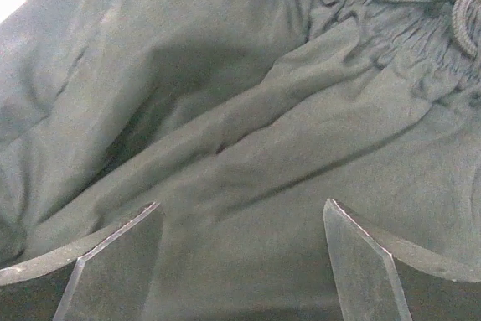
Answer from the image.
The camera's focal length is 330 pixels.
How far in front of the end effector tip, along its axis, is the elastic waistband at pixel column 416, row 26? 10.0 centimeters
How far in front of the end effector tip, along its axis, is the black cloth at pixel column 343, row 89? 7.8 centimeters
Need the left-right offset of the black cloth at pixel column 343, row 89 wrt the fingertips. Right: 5.8 centimeters
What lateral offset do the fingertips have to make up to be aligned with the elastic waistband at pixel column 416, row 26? Right: 9.8 centimeters
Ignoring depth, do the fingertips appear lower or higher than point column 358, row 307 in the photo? Higher
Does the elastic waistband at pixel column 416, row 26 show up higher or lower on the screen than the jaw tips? Higher
